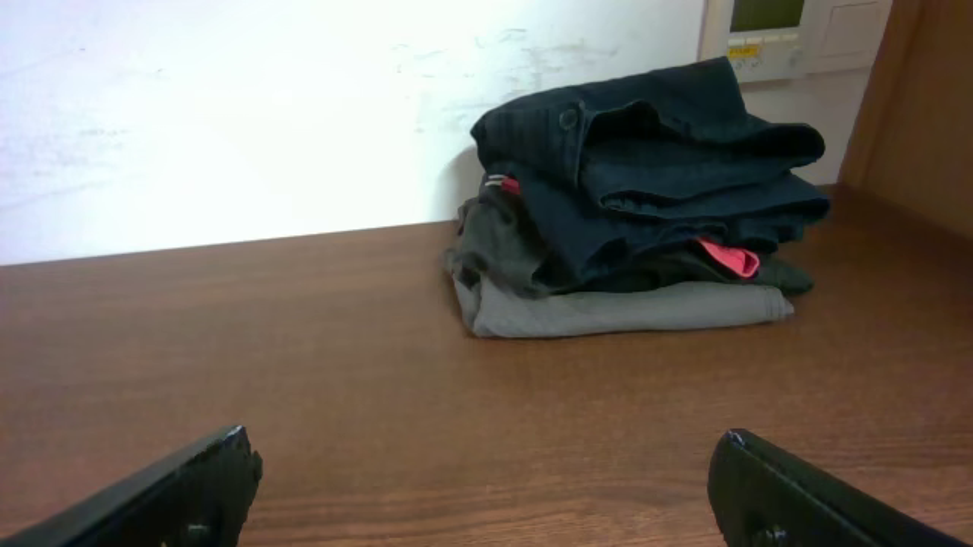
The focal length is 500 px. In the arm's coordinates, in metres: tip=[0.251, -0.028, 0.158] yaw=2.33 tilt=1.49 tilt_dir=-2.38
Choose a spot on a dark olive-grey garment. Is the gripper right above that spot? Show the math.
Dark olive-grey garment: pixel (502, 251)
Going straight down, the gripper lands: below the image
Gap right in the image ≈ 0.007 m
Gap up in the image ≈ 0.297 m
Image right, in the arm's axes = (cos(yaw), sin(yaw)) = (cos(2.33), sin(2.33)) = (-0.688, 0.725)
Image up, in the arm's axes = (-sin(yaw), cos(yaw)) = (-0.725, -0.688)
Move = gap right * image right + gap up * image up = 0.007 * (-0.688, 0.725) + 0.297 * (-0.725, -0.688) = (-0.220, -0.199) m
New position = tip + move = (0.251, -0.028) + (-0.220, -0.199) = (0.031, -0.227) m
Length of the move = sqrt((-0.220)^2 + (-0.199)^2) = 0.297 m
Lined up (within 0.02 m)? 0.297 >= 0.02, so no
